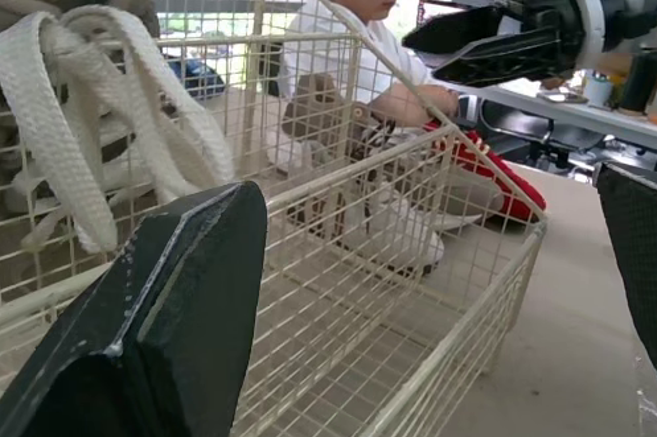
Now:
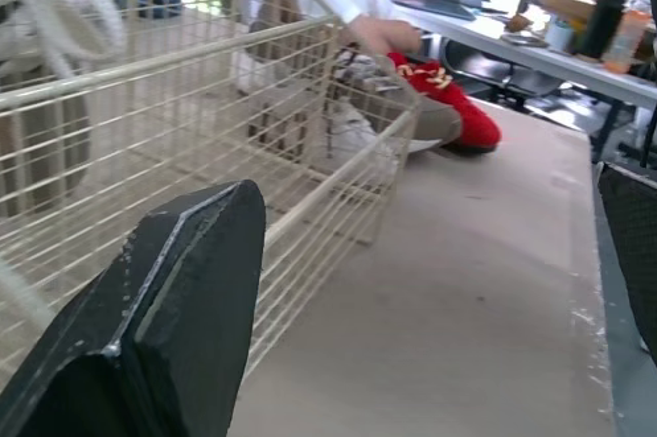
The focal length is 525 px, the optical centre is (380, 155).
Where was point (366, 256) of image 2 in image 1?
[409, 345]
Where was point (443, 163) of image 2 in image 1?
[486, 238]
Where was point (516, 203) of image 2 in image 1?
[566, 278]
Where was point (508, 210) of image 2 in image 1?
[558, 286]
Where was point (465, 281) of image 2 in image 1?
[517, 372]
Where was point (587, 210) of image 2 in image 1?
hidden
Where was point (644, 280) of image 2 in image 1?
on the gripper
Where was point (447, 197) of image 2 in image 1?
[492, 274]
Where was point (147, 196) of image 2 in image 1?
hidden
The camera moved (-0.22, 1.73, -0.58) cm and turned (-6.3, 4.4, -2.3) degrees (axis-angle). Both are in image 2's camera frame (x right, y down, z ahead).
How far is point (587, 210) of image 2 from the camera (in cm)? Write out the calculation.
Same point in image 1: hidden, so can't triangulate
Depth: about 49.4 cm
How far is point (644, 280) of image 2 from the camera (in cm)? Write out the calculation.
Same point in image 1: it moves with the camera, so can't triangulate
Depth: about 8.3 cm
